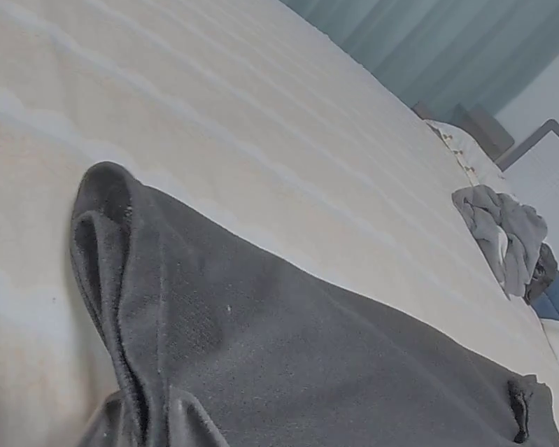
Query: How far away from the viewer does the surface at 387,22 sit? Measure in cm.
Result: 146.3 centimeters
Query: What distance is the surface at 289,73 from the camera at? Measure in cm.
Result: 44.0 centimeters
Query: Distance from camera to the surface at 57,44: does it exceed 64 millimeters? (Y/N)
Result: Y
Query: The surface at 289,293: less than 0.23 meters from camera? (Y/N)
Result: Y
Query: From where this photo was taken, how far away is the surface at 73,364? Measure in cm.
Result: 8.4 centimeters
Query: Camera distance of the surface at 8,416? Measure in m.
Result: 0.063 meters
